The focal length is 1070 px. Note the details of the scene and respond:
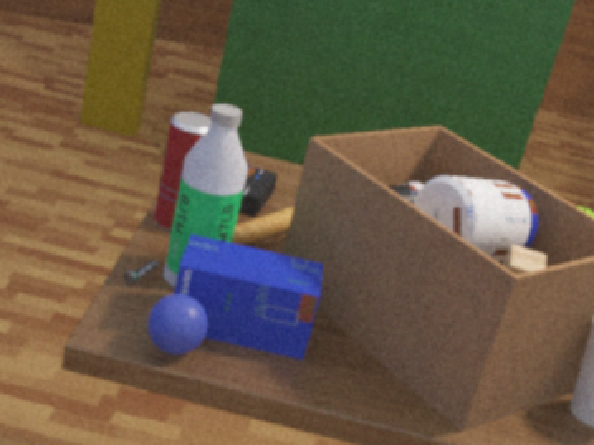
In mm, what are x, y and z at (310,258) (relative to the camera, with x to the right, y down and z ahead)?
(14, 39, 1157)

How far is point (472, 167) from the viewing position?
121.9 cm

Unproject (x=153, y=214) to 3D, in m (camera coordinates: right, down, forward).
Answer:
(-0.172, -0.010, 1.272)

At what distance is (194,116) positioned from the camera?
121.4 centimetres

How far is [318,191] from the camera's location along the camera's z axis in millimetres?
1133

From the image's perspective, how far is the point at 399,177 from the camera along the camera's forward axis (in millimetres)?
1248

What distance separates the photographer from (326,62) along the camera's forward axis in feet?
9.044

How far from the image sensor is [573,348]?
1.067m

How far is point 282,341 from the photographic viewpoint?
1.052 metres

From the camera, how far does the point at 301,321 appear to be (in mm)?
1041

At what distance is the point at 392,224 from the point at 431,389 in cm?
16.5

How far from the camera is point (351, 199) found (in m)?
1.093

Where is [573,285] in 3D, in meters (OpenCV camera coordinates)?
(0.260, 0.059, 1.005)
